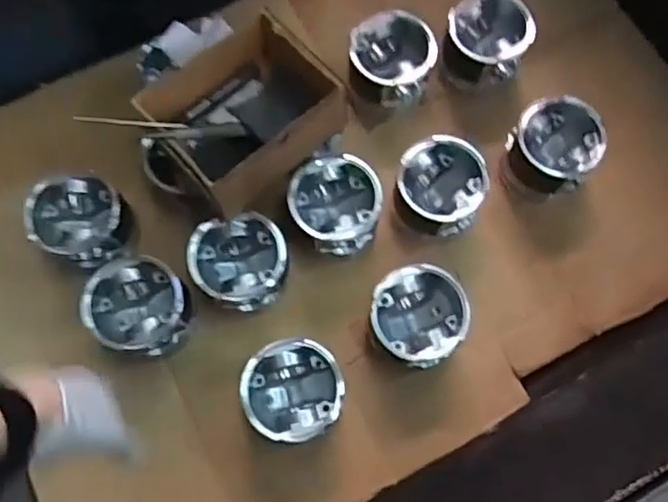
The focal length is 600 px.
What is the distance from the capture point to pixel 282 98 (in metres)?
0.796

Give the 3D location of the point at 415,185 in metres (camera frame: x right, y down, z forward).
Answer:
(0.106, -0.085, 0.778)

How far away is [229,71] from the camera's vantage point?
0.731 metres

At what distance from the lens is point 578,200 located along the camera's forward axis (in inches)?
32.10

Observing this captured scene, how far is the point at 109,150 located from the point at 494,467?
70.9 centimetres

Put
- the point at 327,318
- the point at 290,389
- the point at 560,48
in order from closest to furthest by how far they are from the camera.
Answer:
the point at 290,389
the point at 327,318
the point at 560,48

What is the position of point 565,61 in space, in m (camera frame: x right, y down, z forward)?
(0.351, -0.286, 0.905)

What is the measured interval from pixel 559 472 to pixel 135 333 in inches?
21.81

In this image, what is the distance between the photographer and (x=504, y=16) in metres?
0.827

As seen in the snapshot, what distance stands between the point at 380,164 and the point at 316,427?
35.7 cm

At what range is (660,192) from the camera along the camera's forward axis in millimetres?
794

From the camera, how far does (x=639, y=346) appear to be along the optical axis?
77.1 cm

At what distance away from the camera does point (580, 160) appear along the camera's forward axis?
762mm

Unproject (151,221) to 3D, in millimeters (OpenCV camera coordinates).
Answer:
(-281, -45, 916)

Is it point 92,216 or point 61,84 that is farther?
point 61,84

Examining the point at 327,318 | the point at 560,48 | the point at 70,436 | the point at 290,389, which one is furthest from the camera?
the point at 560,48

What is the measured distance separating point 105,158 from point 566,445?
0.757m

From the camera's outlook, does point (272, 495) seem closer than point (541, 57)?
Yes

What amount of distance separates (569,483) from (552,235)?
31.9cm

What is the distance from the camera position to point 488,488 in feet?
2.587

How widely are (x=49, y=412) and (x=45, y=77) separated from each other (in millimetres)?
735

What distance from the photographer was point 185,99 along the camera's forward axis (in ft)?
2.257
